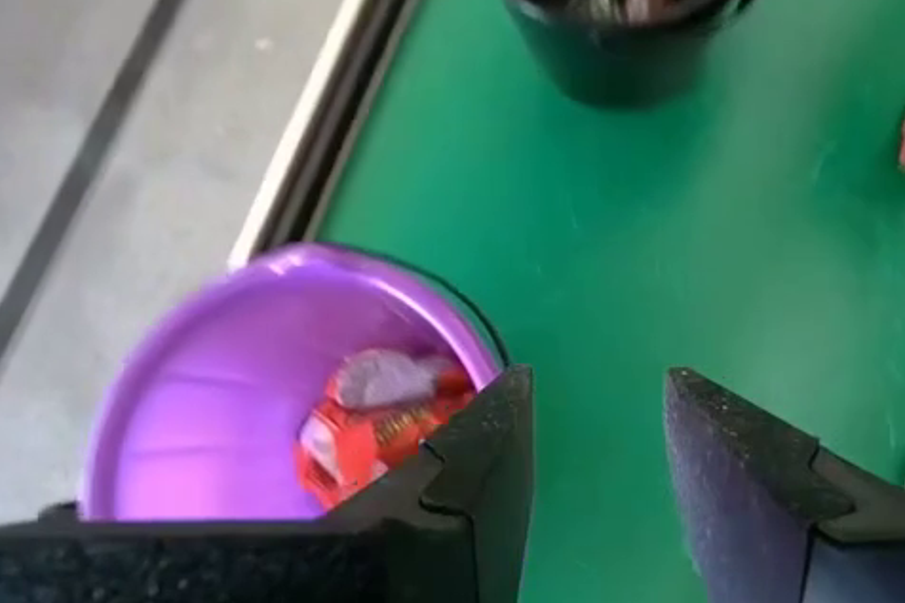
[request] Tell me how to nudge the arm so it's aiming right at the purple bowl at <217, 392>. [cm]
[reply] left: 15.6 centimeters / down: 8.2 centimeters
[request] How far does the arm still need to advance before the fingertips are even with the purple bowl at <217, 392> in cm?
[reply] 14.1 centimeters
